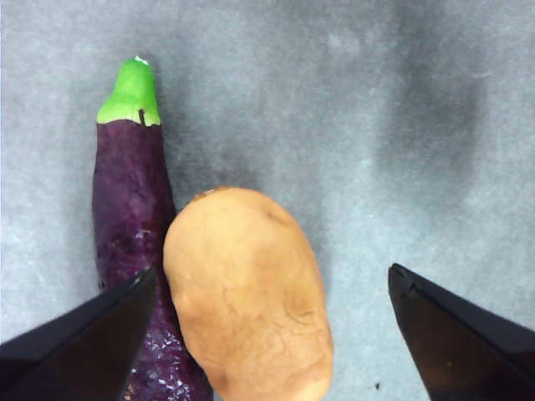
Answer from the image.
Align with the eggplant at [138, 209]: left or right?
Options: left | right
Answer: left
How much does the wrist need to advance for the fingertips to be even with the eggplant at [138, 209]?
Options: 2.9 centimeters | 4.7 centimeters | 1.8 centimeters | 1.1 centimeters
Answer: 2.9 centimeters
